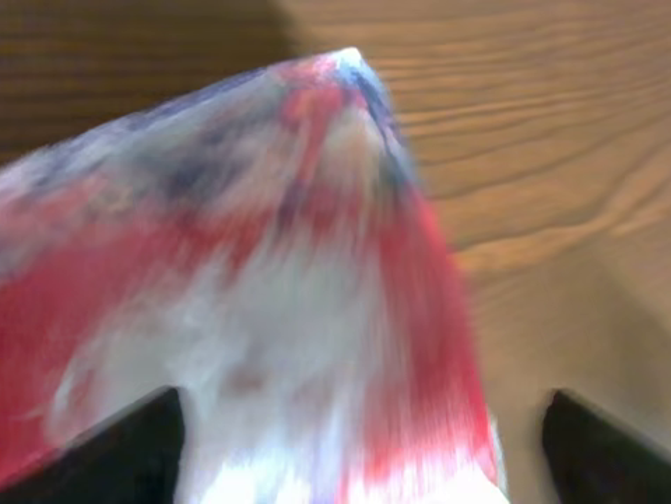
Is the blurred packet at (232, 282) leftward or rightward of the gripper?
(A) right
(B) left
B
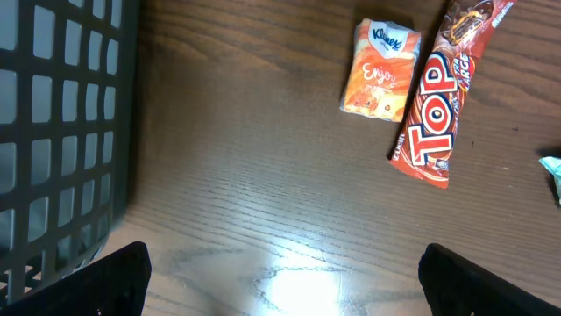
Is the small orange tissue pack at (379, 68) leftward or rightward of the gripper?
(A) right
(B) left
A
